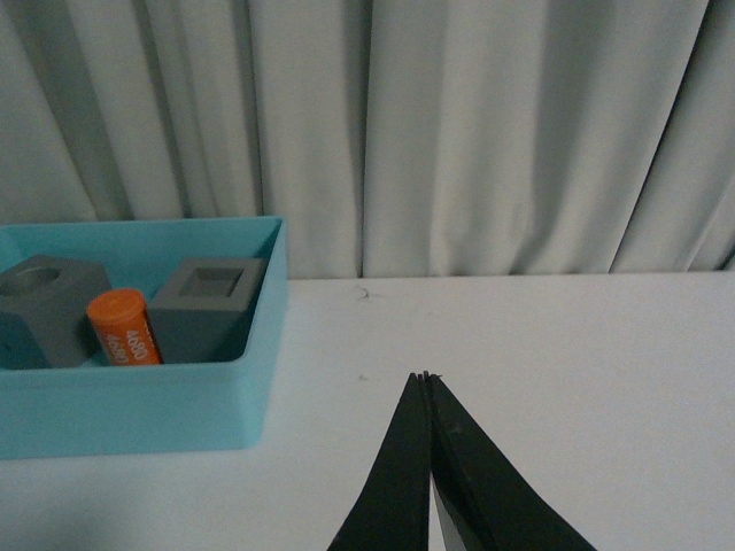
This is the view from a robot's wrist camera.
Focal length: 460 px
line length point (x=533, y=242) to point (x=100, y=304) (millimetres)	483
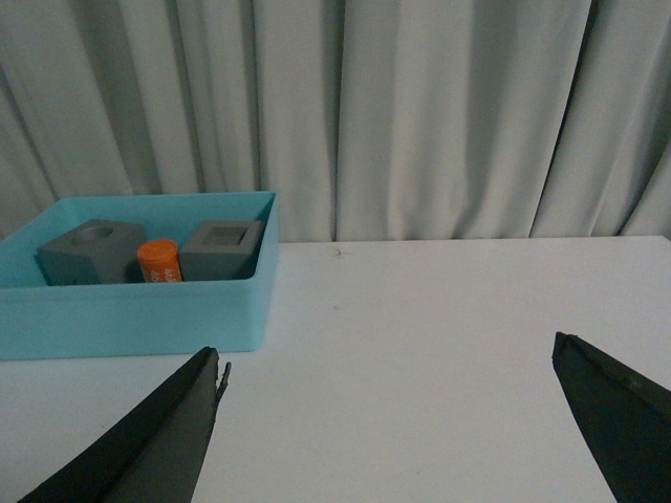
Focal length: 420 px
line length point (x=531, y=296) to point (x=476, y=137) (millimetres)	238
